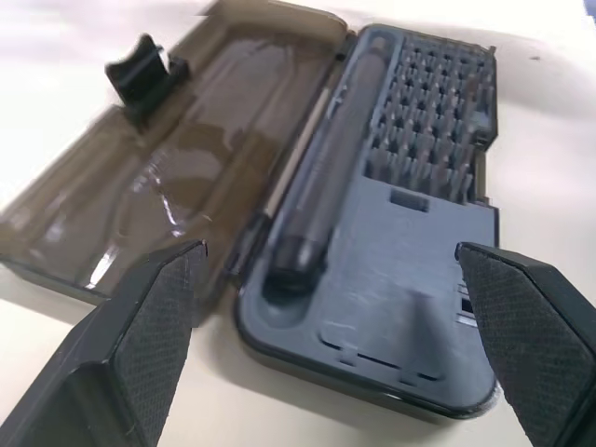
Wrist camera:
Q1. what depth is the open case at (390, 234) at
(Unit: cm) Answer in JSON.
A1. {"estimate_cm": 12.8}

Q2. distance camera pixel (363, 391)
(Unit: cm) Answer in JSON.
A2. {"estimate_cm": 10.0}

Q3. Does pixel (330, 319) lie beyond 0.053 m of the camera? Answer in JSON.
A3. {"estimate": true}

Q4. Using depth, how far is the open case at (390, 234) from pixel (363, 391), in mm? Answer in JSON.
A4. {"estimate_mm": 53}

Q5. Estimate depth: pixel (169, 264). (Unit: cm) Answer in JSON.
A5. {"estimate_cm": 8.0}

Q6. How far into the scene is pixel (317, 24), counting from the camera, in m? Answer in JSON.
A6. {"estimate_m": 0.228}

